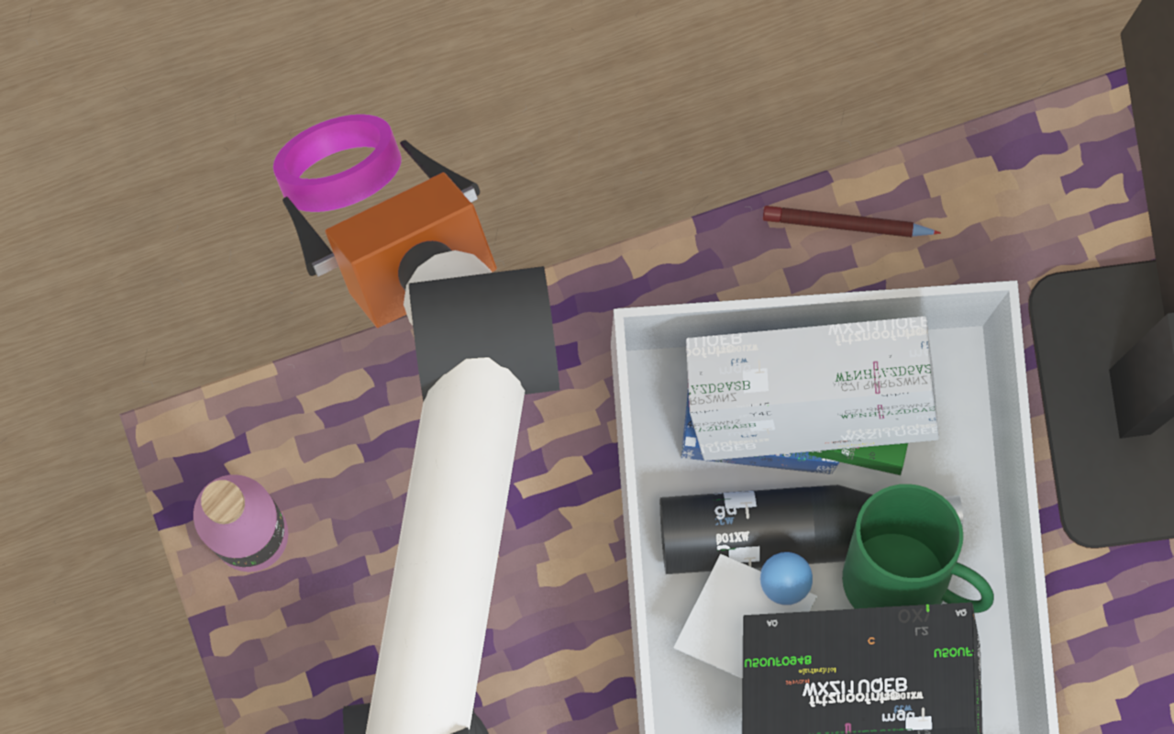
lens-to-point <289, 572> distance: 2.76 m.
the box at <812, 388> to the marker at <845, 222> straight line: 0.25 m.
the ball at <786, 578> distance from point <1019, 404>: 0.22 m.
